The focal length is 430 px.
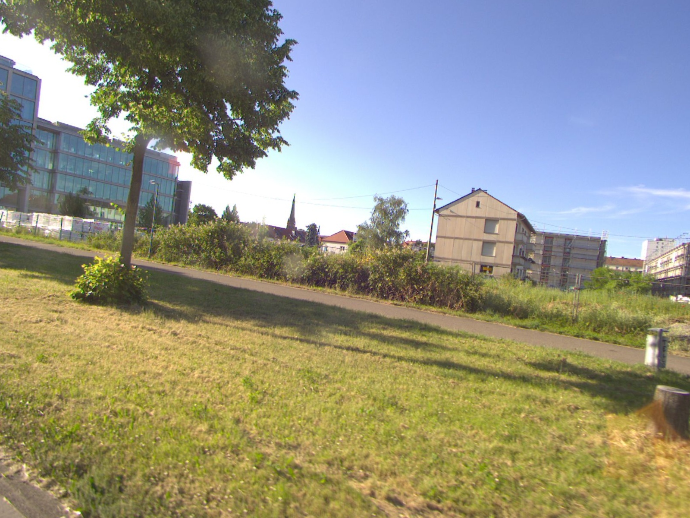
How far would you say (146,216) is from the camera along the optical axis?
54.1m

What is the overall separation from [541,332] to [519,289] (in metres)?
11.6

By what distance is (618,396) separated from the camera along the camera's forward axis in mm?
6023

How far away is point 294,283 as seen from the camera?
19540 mm

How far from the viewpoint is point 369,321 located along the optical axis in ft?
35.8

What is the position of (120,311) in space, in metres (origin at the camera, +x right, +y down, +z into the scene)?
(-4.56, 1.03, 8.61)

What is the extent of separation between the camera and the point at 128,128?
8396 mm

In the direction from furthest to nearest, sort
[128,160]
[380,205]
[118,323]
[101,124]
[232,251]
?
[380,205], [232,251], [101,124], [128,160], [118,323]

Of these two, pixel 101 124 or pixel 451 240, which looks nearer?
pixel 101 124

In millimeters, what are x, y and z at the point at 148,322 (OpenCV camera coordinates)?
(-3647, 1130, 7864)

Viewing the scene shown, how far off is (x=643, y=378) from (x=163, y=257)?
23.5 m

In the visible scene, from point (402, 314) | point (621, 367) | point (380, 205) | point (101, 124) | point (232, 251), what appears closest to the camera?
point (621, 367)

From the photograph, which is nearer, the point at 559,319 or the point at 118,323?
the point at 118,323

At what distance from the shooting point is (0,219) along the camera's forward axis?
43366mm

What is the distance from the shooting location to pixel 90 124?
10.4 metres

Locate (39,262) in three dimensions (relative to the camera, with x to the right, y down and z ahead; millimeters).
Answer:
(-11733, 147, 16366)

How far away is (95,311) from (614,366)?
10205mm

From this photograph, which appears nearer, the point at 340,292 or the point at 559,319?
the point at 559,319

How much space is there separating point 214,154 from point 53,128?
83243 mm

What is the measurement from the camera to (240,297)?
1279 centimetres

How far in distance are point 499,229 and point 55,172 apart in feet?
244

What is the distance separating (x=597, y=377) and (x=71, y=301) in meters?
10.3

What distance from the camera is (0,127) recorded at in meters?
14.8
